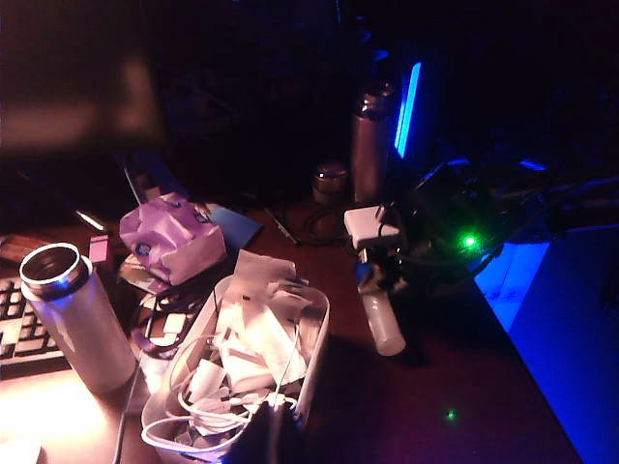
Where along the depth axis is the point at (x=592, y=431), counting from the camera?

~123.5cm

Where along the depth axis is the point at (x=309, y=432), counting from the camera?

~50.9cm

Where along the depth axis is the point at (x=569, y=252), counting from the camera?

~177.3cm

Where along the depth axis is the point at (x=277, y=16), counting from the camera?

~103.5cm

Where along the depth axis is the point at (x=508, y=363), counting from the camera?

~57.8cm

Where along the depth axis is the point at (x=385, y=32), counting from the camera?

~107.1cm

